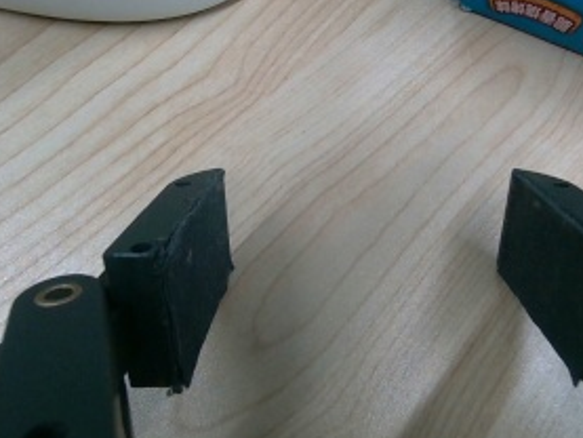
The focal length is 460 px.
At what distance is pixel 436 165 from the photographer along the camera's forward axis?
114 millimetres

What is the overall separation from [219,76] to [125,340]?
0.282 ft

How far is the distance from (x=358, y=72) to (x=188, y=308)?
0.282 feet

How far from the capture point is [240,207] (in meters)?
0.114

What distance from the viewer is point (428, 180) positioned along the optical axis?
4.42 inches

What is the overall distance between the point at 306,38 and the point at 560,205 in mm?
93

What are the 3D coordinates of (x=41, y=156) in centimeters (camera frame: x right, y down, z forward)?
(-6.5, -1.6, 12.6)

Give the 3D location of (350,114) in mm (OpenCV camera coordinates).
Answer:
(16, -28, 123)

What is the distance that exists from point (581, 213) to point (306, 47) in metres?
0.094

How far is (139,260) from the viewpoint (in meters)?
0.064

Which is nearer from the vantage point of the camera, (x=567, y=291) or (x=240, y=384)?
(x=567, y=291)

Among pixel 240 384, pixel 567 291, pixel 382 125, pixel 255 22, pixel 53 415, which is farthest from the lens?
pixel 255 22

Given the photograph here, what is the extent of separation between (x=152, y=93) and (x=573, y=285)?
114mm

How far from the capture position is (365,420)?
90mm

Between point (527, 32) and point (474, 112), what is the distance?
3.5cm

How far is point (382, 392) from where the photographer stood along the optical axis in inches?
3.62

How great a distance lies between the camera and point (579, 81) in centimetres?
12.2

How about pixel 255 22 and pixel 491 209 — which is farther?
pixel 255 22

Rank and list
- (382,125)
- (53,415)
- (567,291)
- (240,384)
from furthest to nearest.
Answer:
(382,125) → (240,384) → (567,291) → (53,415)

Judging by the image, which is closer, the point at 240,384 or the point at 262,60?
the point at 240,384

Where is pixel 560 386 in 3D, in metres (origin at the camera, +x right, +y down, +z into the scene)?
(0.055, 0.034, 0.089)

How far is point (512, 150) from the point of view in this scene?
0.373 ft

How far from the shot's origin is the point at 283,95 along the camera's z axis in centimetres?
12.7
